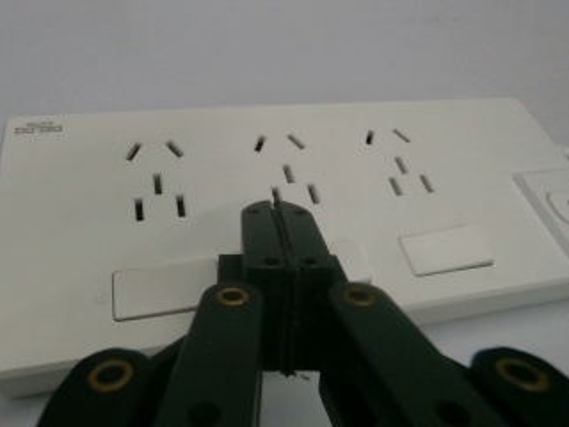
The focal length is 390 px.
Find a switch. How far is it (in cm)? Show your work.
Position in the image: (450, 249)
Edges: (443, 230), (451, 271)
Apparent size = √((451 − 443)² + (271 − 230)²) = 42 px
Physical size ≈ 1.4 cm
Distance from the camera = focal length × physical size / apparent size = 390 × 1.4 / 42 = 13.0 cm
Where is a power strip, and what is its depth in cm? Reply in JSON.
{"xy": [450, 201], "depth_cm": 13.4}
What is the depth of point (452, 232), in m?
0.126
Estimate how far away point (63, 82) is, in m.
0.175
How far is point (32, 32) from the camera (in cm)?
19.1
